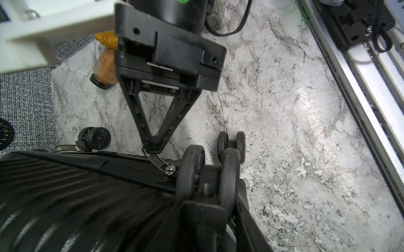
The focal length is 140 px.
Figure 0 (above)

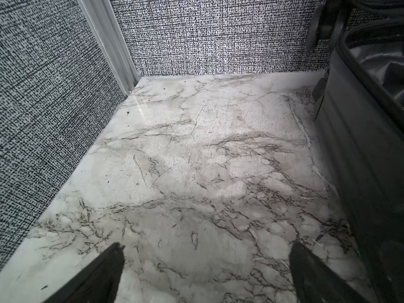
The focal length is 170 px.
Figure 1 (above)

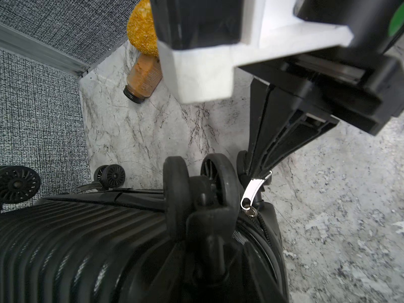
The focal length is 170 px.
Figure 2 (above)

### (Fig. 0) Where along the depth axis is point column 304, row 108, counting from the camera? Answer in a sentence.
From the lens, point column 304, row 108 is about 0.236 m away.

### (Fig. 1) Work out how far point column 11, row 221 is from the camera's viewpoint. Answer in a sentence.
The z-distance from the camera to point column 11, row 221 is 0.213 m.

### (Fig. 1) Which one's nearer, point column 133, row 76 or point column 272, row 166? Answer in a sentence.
Of point column 133, row 76 and point column 272, row 166, the shallower in depth is point column 272, row 166.

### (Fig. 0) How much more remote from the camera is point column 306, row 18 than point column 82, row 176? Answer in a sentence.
The camera's distance to point column 306, row 18 is greater than its distance to point column 82, row 176 by 0.081 m.

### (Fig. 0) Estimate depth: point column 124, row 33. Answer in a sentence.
The z-distance from the camera to point column 124, row 33 is 0.081 m.

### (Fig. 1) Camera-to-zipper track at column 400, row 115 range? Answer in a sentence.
The zipper track at column 400, row 115 is at a depth of 0.107 m.

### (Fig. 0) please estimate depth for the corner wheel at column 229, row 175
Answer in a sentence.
The distance from the camera to the corner wheel at column 229, row 175 is 0.087 m.

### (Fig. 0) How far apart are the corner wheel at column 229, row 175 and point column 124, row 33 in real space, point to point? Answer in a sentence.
The 3D distance between the corner wheel at column 229, row 175 and point column 124, row 33 comes to 0.100 m.

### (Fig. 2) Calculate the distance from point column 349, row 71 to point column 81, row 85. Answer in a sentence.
Point column 81, row 85 lies at a distance from point column 349, row 71 of about 0.609 m.

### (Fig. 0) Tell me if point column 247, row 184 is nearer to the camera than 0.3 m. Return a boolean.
True

